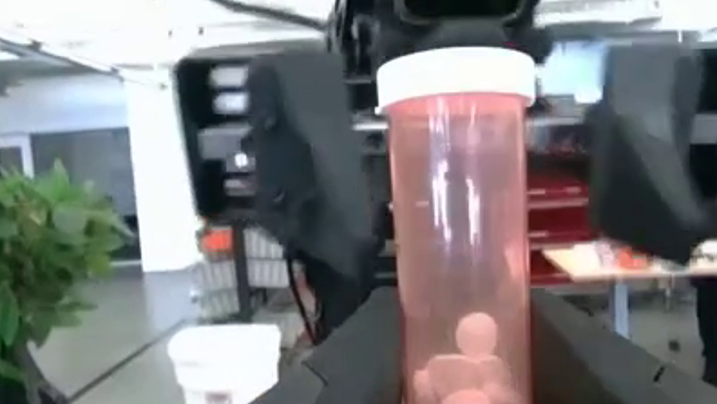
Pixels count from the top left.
camera depth of the surface at (x=690, y=325)	375.3 cm.
the surface at (x=361, y=165) distance from lens	15.1 cm.
3D dist the surface at (x=256, y=122) to the surface at (x=82, y=383)	395.1 cm.
depth reading for the surface at (x=636, y=377)	6.6 cm.
the surface at (x=716, y=9) distance from lens	435.6 cm.
larger camera distance the surface at (x=256, y=122) or the surface at (x=82, y=383)	The surface at (x=82, y=383).
range the surface at (x=618, y=107) to the surface at (x=690, y=325)	428.6 cm.
the surface at (x=618, y=107) camera distance	16.1 cm.
